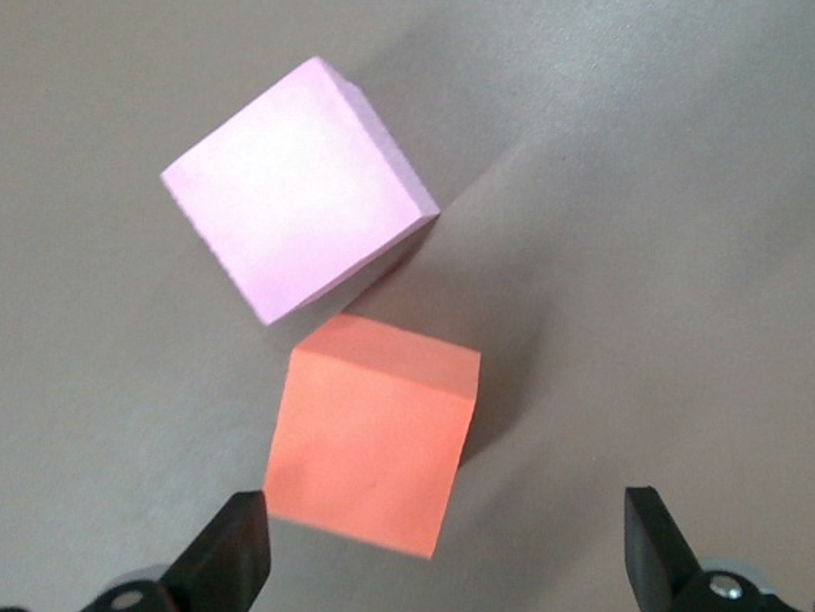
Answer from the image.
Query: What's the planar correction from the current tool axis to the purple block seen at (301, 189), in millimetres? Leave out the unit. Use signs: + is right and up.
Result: -46, 84
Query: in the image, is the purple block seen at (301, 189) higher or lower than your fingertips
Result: higher
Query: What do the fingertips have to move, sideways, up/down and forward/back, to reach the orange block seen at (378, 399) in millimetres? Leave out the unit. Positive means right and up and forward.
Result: -24, 16, 34
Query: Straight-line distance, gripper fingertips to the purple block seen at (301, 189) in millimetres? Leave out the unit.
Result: 101
